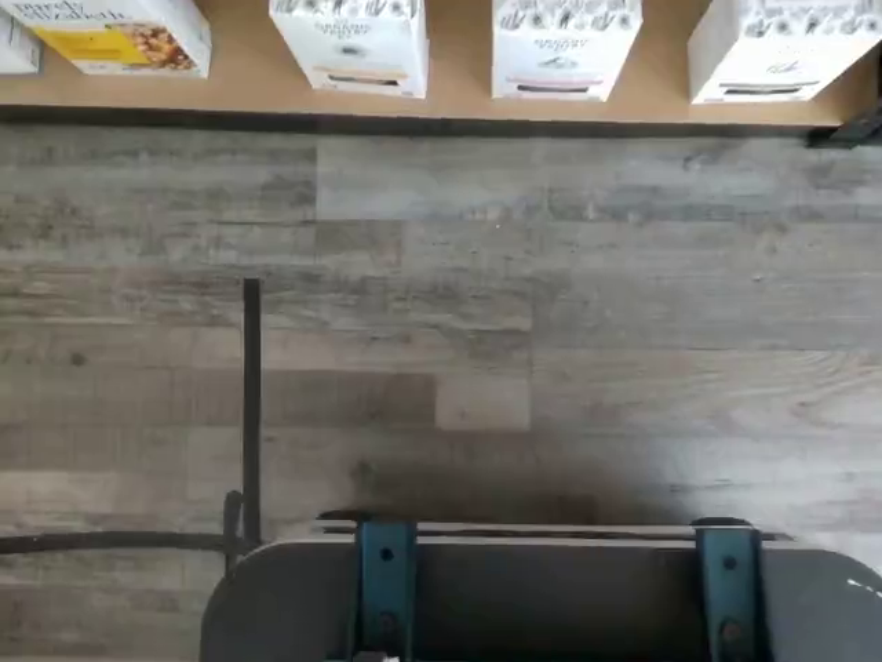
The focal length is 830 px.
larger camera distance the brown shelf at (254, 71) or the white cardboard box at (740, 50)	The brown shelf
